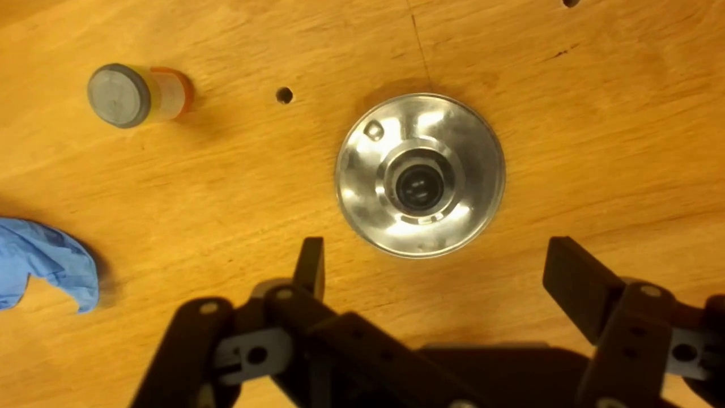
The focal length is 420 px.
Between the lid and the small bottle, the greater distance from the camera belongs to the lid.
The real-world width of the lid is close to 9.5 cm.
